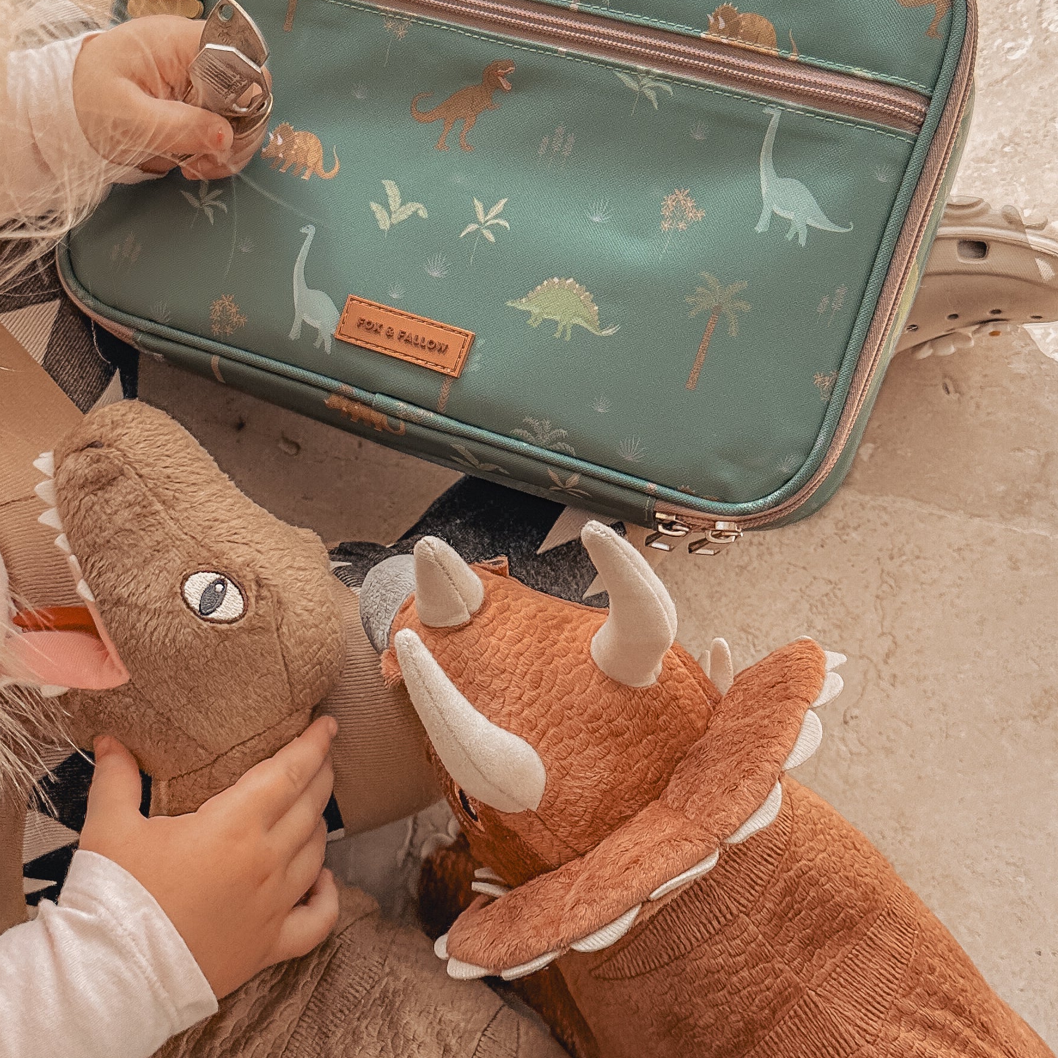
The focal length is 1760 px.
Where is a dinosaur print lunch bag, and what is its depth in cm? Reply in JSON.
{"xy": [545, 148], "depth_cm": 63.0}
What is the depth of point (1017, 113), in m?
0.79
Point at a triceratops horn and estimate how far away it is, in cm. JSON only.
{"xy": [469, 735], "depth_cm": 51.1}
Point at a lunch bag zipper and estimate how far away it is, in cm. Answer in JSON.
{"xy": [543, 25], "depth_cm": 62.8}
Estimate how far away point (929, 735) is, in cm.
73.9
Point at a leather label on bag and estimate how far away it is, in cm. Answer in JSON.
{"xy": [405, 336], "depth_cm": 63.6}
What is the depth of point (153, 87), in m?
0.64
